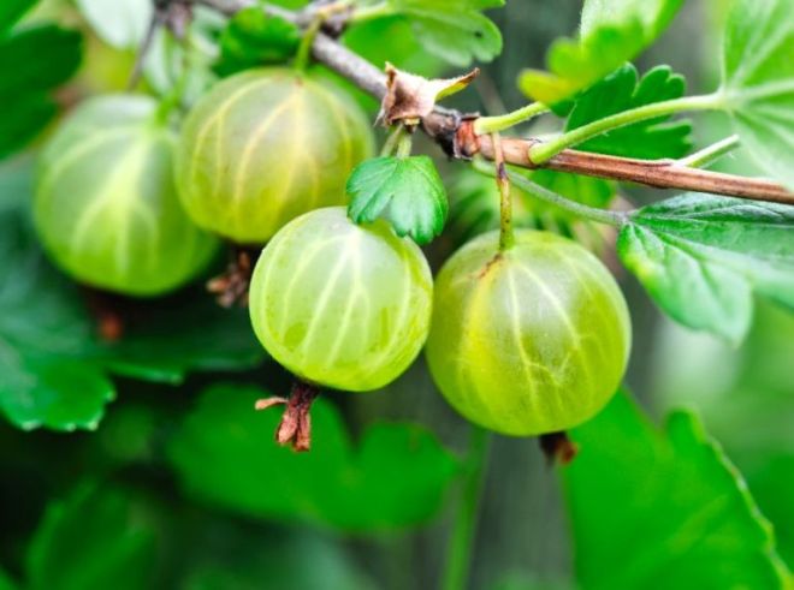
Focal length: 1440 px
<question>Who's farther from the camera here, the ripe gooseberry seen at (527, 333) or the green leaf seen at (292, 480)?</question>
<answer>green leaf</answer>
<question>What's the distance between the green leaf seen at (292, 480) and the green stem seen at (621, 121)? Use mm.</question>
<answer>84</answer>
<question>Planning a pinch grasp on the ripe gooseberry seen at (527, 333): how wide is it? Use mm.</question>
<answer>19</answer>
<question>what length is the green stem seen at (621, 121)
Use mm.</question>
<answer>17</answer>
